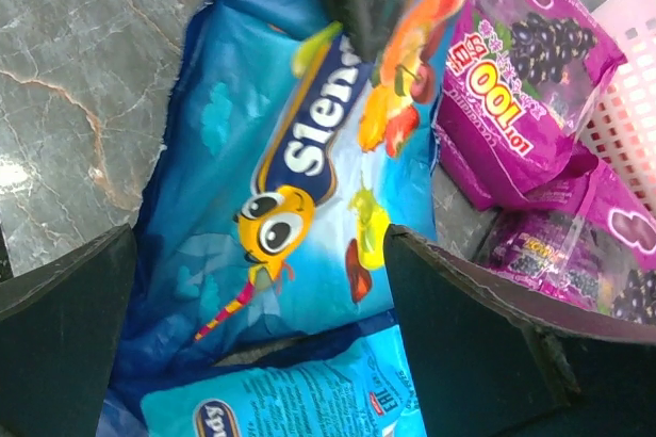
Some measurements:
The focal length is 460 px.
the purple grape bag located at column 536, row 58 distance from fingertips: 24 cm
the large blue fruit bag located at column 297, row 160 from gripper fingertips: 3 cm
